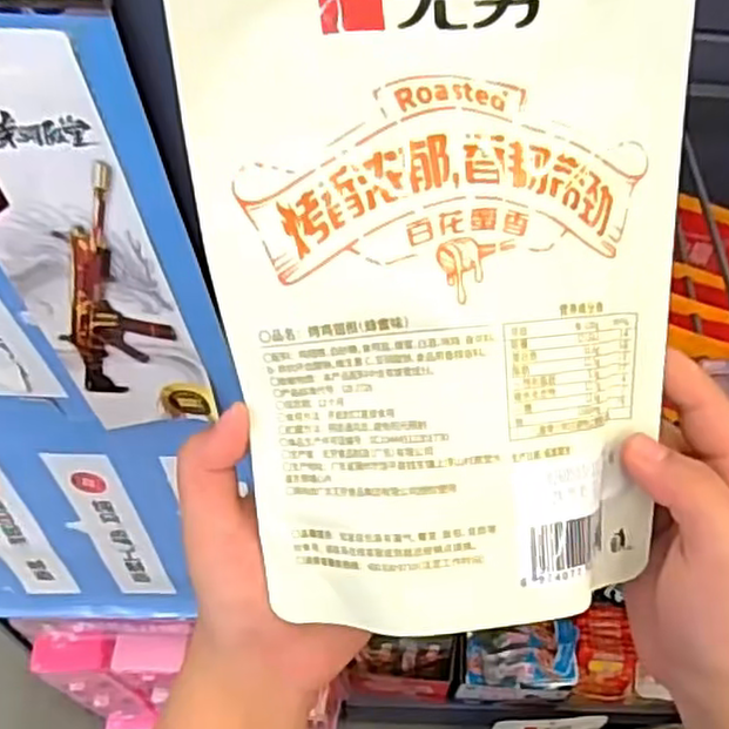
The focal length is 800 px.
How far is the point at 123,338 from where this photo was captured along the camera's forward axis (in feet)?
1.526

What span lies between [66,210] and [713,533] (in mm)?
316

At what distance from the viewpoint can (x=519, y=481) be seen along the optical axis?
0.884 feet

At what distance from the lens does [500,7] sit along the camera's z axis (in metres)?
0.274

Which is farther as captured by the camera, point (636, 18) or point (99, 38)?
point (99, 38)

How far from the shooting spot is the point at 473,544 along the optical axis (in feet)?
0.885

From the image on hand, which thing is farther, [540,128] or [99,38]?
[99,38]

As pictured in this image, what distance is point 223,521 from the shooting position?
11.34 inches

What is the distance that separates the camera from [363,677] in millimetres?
1112

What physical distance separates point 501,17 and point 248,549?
0.199 meters

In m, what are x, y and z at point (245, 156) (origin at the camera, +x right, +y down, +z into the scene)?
(-0.037, -0.064, 0.270)

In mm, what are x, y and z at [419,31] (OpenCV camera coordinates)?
(18, -104, 272)

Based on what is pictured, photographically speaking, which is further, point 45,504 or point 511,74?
point 45,504

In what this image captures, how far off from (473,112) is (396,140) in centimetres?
2.7

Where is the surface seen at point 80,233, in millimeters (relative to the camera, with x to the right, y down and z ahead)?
(-134, -60, 405)

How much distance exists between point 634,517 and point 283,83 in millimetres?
198

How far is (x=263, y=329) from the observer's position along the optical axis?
0.278m

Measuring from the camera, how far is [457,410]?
0.870 ft

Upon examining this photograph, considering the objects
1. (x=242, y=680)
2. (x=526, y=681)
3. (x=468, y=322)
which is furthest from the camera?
(x=526, y=681)

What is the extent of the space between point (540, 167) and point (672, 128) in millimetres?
54

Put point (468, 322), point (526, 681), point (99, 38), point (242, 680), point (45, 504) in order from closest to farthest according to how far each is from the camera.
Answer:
point (468, 322) < point (242, 680) < point (99, 38) < point (45, 504) < point (526, 681)

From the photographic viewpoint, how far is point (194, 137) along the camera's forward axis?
10.53 inches

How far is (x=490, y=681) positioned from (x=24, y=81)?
3.224 feet
